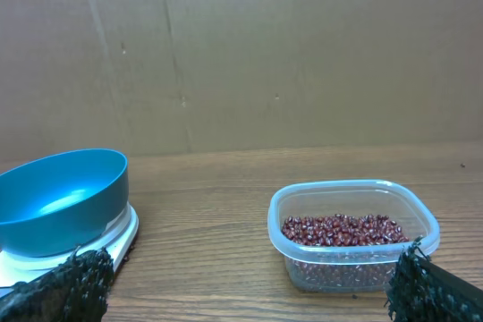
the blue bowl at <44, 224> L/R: Left.
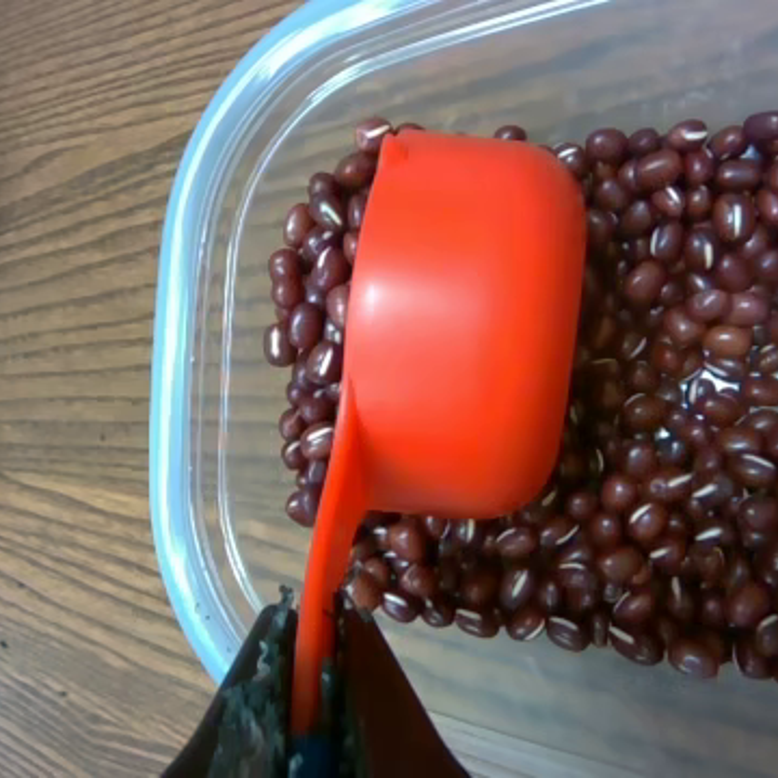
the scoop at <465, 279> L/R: Right.
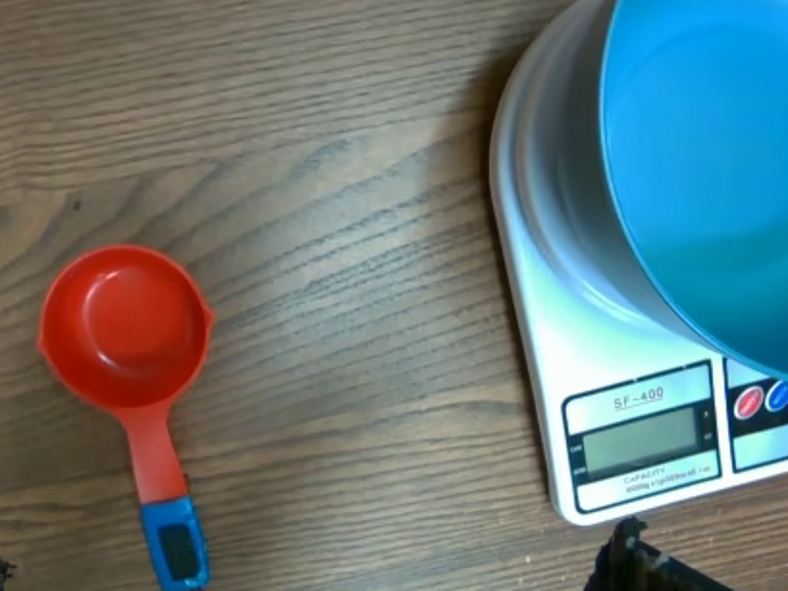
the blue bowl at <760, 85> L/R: Right.
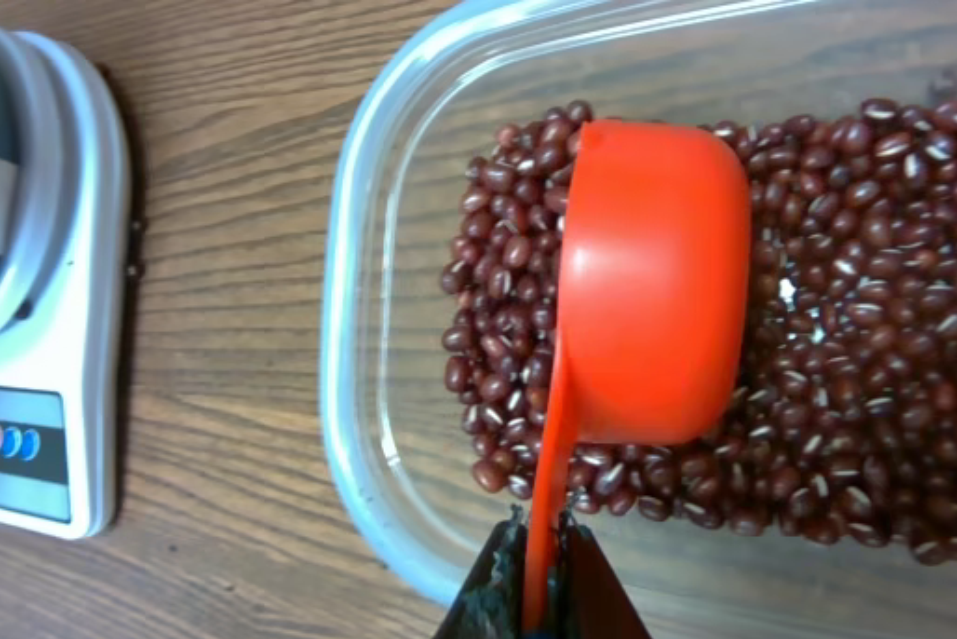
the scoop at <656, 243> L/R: Right.
